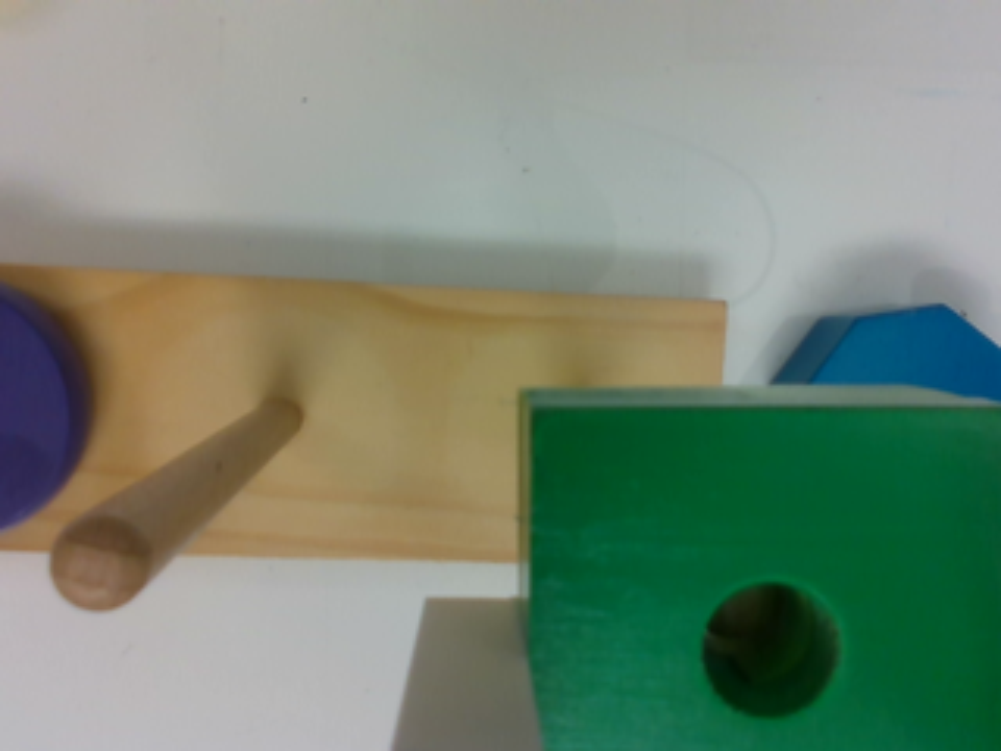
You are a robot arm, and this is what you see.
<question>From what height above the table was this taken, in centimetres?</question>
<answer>31.5</answer>
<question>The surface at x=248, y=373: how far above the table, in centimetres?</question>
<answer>2.1</answer>
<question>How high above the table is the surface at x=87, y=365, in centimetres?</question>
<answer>2.1</answer>
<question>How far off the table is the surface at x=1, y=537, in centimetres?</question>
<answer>2.1</answer>
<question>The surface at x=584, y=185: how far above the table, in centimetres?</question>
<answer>0.0</answer>
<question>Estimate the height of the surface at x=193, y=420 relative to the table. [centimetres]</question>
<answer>2.1</answer>
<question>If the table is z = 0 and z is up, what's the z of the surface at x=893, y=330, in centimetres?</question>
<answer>2.4</answer>
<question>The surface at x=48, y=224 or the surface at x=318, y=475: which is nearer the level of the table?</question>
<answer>surface at x=48, y=224</answer>
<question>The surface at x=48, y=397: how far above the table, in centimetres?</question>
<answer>3.9</answer>
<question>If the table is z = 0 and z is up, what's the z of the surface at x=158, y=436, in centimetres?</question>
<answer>2.1</answer>
